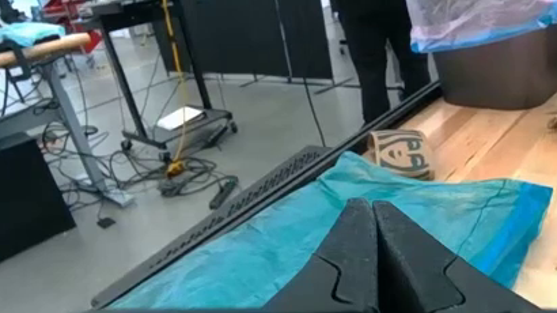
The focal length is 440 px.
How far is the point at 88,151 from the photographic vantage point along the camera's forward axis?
2505 millimetres

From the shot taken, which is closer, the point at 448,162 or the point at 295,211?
the point at 295,211

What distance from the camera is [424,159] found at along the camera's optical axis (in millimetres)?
457

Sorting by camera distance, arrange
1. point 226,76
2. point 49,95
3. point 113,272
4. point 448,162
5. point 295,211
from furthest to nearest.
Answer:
point 226,76, point 49,95, point 113,272, point 448,162, point 295,211

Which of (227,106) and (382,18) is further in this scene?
(227,106)

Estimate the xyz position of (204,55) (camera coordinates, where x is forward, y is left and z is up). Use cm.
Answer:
(427.2, 68.4, 96.0)

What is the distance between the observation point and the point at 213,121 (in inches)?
124.13

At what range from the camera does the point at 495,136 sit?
51.1 centimetres

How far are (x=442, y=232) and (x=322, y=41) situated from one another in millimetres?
3208

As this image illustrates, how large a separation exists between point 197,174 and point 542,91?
7.323ft

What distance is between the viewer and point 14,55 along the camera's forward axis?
6.203 feet

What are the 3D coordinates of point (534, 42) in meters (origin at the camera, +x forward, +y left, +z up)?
(0.525, -0.331, 0.147)

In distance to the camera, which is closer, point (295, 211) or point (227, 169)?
point (295, 211)

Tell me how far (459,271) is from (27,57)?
221.5 cm

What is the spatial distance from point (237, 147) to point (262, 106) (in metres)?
0.718

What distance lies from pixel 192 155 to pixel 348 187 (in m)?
2.571

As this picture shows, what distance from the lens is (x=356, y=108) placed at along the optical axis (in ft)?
9.604

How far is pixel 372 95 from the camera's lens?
183.8 cm

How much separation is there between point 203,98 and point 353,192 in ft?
9.817

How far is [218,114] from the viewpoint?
3.215m

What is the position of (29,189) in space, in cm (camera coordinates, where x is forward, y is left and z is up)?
(224.2, 116.1, -15.5)

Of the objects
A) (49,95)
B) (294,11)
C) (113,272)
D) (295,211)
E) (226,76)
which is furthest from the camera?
(226,76)

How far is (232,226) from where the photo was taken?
16.31 inches
